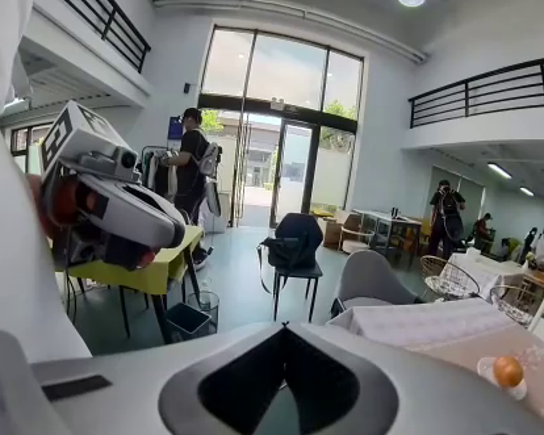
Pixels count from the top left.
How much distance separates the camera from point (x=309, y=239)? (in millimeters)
approx. 1656 millimeters

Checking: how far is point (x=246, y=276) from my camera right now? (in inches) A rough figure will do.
approx. 88 inches

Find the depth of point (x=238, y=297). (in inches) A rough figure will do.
approx. 71 inches

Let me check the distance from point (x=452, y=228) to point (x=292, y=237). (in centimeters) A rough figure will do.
approx. 282 centimeters

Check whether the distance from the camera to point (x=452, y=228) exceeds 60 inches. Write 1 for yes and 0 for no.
1

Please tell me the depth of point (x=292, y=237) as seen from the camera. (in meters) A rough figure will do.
approx. 1.69 meters

